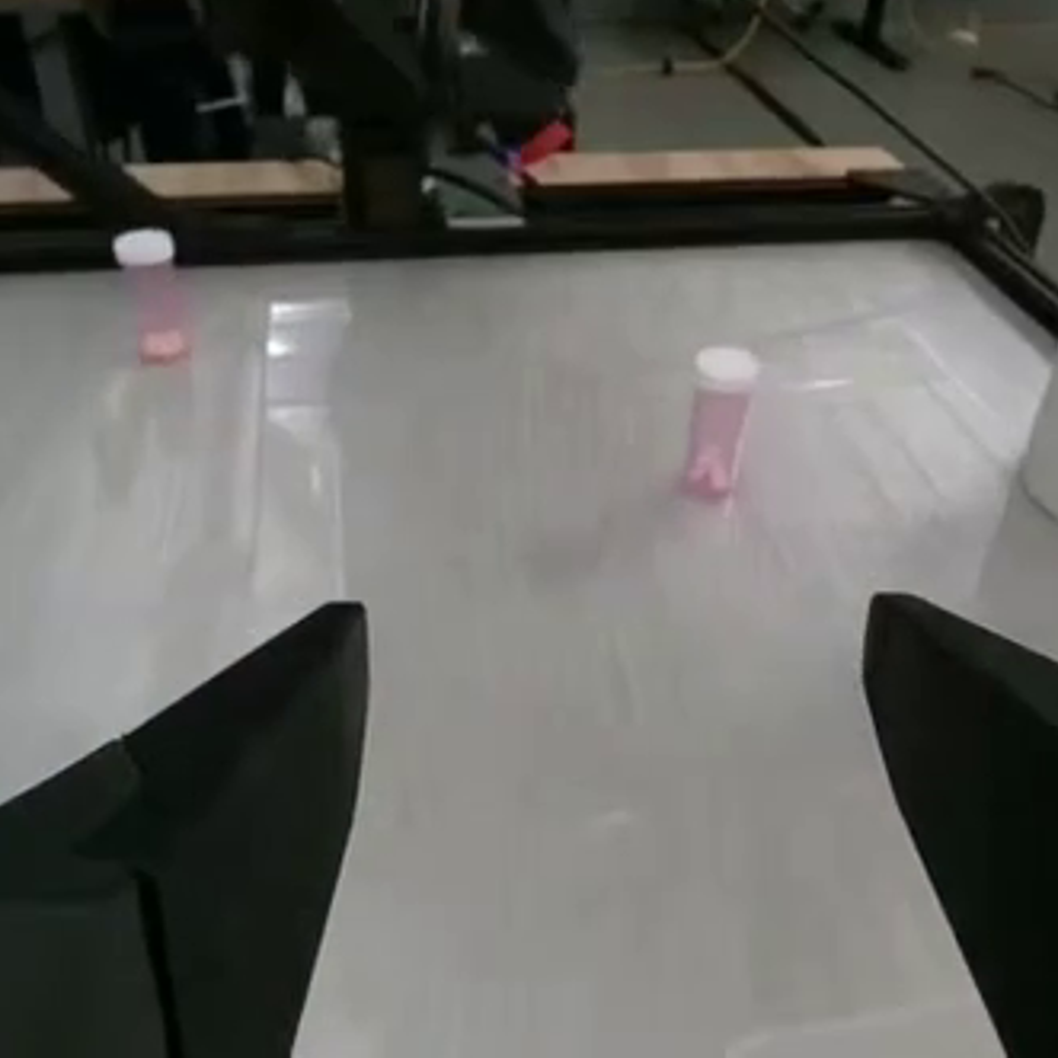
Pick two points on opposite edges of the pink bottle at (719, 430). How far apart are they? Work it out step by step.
Physical size ~ 6.7 cm
Endpoints: (711, 500), (730, 348)
Apparent size = sqrt((730 - 711)**2 + (500 - 348)**2) = 153 px
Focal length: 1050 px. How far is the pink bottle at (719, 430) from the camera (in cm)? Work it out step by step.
Distance from the camera = focal length * physical size / apparent size = 1050 * 6.7 / 153 = 46.0 cm
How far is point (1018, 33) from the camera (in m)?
4.048
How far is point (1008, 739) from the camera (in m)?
0.081
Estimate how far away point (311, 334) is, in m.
0.556
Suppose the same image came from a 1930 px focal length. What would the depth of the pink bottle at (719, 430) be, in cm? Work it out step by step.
Distance from the camera = focal length * physical size / apparent size = 1930 * 6.7 / 153 = 84.5 cm
